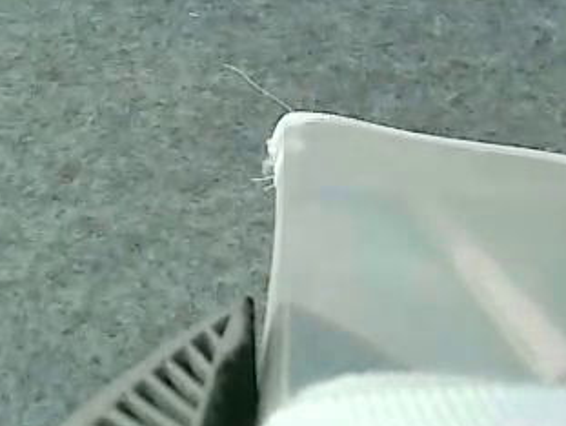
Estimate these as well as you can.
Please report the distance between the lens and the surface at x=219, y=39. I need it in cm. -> approx. 30.1cm
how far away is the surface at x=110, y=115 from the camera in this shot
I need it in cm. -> approx. 28.4cm
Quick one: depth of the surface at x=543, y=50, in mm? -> approx. 287mm
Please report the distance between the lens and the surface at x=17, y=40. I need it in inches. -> approx. 12.1in
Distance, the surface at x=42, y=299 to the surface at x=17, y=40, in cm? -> approx. 11.0cm
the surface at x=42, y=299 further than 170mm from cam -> yes
